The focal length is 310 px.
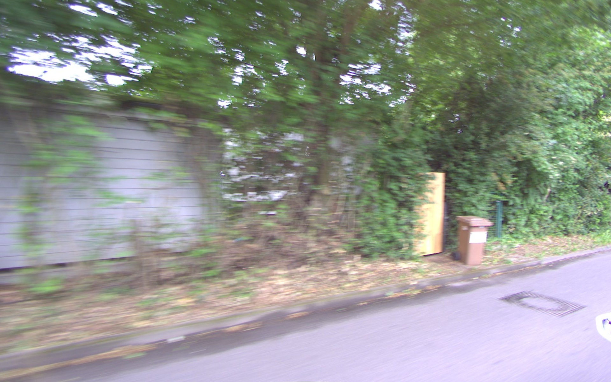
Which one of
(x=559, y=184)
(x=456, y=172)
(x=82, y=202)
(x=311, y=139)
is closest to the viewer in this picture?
(x=82, y=202)

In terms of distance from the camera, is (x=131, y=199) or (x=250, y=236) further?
(x=250, y=236)

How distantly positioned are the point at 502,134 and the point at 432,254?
9.29ft

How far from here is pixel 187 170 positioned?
4.62m

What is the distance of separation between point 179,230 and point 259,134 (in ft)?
5.40

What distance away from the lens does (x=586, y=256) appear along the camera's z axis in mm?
7795

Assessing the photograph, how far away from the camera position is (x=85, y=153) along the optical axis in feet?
12.7

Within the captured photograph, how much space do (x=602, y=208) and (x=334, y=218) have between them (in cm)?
1136

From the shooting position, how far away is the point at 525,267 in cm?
656

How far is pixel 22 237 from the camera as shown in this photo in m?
3.32

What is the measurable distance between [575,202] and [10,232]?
13575 millimetres

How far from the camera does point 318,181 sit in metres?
5.59

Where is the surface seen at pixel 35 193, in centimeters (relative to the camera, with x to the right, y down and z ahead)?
(-324, 0, 373)

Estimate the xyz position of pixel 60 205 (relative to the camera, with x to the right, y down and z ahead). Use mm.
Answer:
(-3167, 144, 4016)

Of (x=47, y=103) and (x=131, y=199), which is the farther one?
(x=131, y=199)

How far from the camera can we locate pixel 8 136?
3.11 metres

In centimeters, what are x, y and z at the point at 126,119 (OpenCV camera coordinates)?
(-254, -99, 438)

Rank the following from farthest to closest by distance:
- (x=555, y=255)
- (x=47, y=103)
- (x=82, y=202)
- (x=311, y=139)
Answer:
(x=555, y=255)
(x=311, y=139)
(x=82, y=202)
(x=47, y=103)

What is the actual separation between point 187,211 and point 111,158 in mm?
1237

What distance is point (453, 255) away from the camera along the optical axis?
6505 mm

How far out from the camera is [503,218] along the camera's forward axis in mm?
8566

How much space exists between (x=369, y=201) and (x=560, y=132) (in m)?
5.01

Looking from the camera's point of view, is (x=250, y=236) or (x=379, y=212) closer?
(x=250, y=236)
